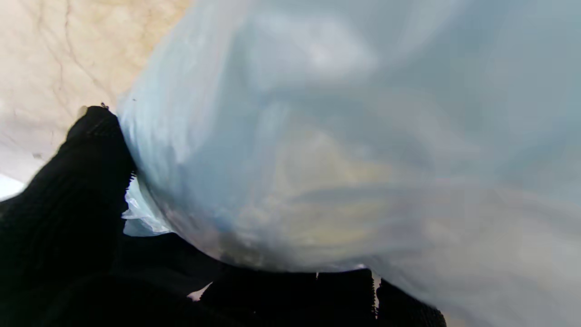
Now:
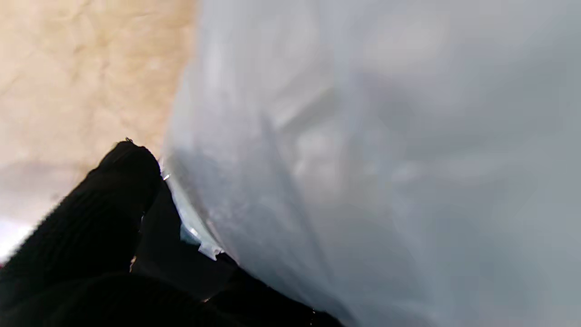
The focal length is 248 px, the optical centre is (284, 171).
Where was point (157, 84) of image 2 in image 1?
[126, 40]
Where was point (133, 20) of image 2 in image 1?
out of view
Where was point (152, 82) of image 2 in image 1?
[120, 38]
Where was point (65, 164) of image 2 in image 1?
[42, 122]
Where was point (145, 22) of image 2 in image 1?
out of view
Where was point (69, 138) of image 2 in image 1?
[42, 93]
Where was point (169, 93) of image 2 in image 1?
[140, 52]
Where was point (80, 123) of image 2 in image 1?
[51, 77]
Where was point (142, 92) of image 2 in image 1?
[111, 48]
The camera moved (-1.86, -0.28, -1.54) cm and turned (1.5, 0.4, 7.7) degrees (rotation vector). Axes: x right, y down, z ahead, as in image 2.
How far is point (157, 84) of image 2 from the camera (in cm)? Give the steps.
Match in image 1: (126, 40)
Lens distortion: small
With the camera's turn undone = (126, 40) rotated by (-1.5, -0.4, -7.7) degrees = (110, 70)
Parallax in x = 110 - 157 = -47 px
Pixels from centre = 110 - 284 = -174 px
Depth = (focal length * move right - pixels from centre * move ahead) / parallax = (248 * (-1.86) - (-174) * (-1.54)) / (-47) = (-461.28 - 267.96) / (-47) = -729.24 / (-47) = 15.5 cm
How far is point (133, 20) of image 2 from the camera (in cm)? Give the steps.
Match in image 1: out of view, so can't triangulate
Depth by eye ~ 11.7 cm
